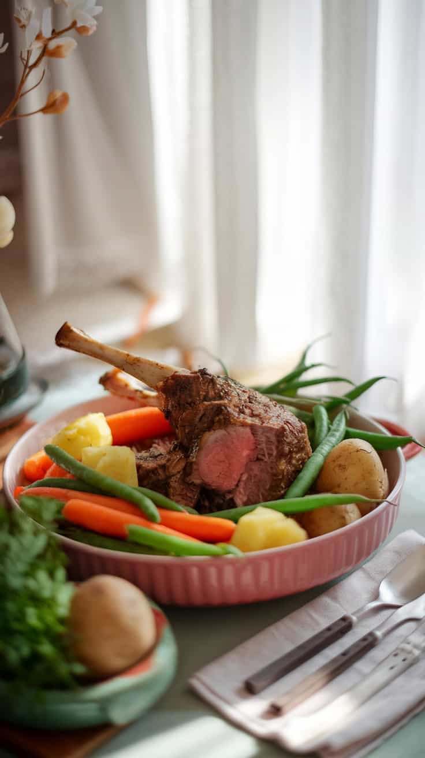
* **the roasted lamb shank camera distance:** 78 cm
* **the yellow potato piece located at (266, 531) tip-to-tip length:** 4 cm
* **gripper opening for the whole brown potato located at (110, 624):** 5 cm
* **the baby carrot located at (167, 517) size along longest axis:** 14 cm
